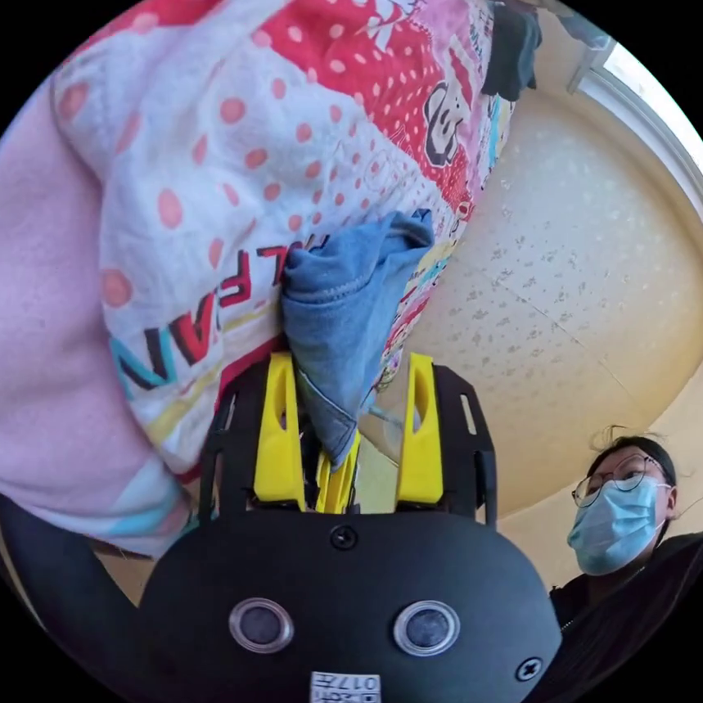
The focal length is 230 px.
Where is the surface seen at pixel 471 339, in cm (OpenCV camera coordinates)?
(82.0, -8.8, 145.7)

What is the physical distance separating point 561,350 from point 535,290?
1.500 feet

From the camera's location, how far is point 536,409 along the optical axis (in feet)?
4.61

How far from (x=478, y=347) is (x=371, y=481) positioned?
1630mm

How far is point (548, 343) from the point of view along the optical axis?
1.19 metres

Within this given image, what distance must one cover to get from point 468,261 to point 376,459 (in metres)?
2.01

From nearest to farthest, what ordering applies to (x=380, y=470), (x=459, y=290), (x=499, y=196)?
(x=499, y=196), (x=459, y=290), (x=380, y=470)

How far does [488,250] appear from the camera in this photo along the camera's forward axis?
1156 mm

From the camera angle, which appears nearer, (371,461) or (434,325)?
(434,325)

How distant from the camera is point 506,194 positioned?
95.2 centimetres

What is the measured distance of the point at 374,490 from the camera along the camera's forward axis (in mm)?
2054

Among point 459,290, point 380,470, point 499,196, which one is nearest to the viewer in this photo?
point 499,196

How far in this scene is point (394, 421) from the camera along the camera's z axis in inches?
57.53

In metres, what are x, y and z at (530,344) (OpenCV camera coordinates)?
(1.182, -0.058, 1.259)

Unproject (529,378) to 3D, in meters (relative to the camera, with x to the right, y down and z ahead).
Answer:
(1.268, 0.182, 1.350)

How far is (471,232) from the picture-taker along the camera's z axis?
45.36 inches

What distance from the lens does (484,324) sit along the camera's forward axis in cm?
137.2

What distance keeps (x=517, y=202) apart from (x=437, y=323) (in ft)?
3.08

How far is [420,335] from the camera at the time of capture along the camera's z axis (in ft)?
5.31

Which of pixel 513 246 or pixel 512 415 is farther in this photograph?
pixel 512 415

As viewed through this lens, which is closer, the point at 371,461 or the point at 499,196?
the point at 499,196

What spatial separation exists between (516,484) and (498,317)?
5.994 feet

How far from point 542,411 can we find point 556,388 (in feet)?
0.75
